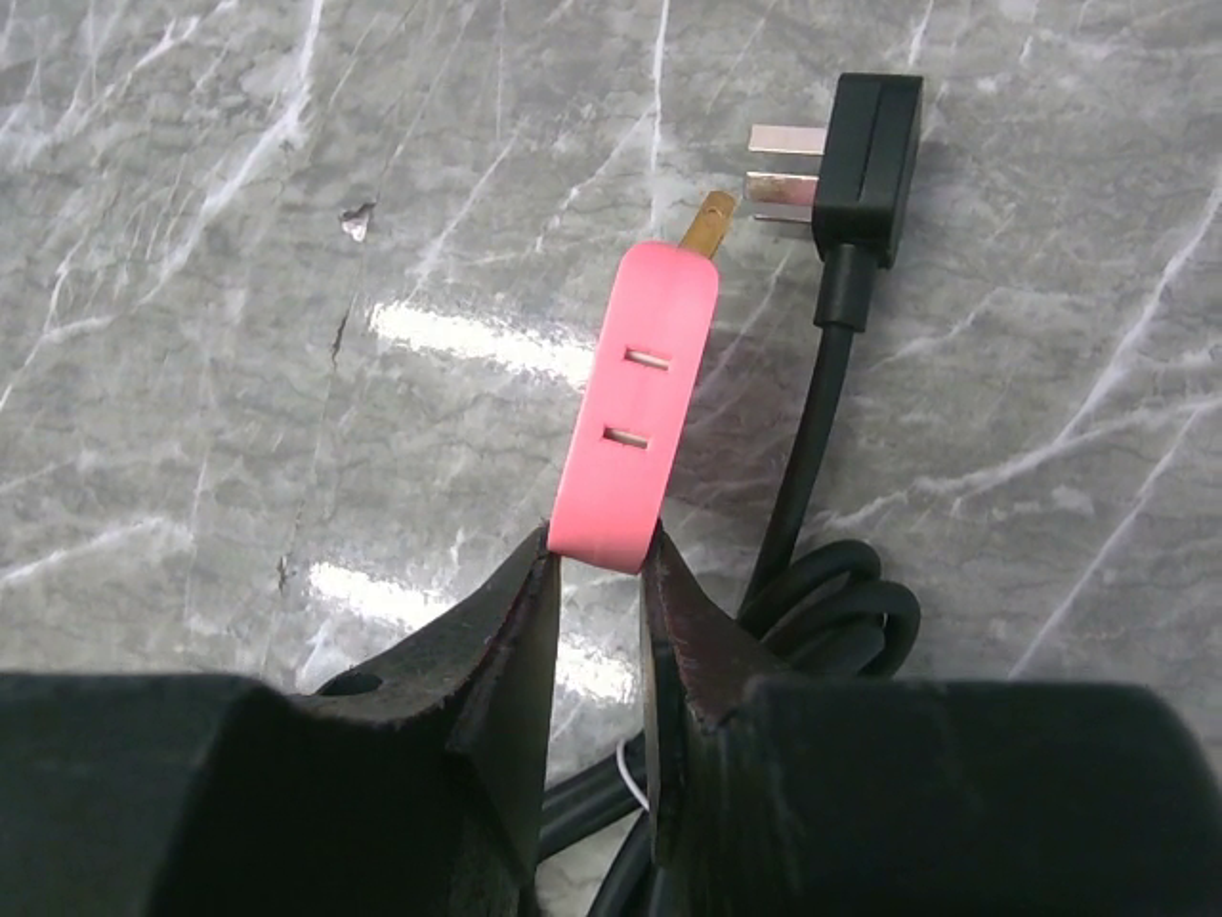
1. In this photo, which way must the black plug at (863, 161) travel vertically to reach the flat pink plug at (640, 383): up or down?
down
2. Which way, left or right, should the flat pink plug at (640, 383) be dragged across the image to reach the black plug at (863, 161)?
right
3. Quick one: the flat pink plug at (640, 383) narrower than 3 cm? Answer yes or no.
yes
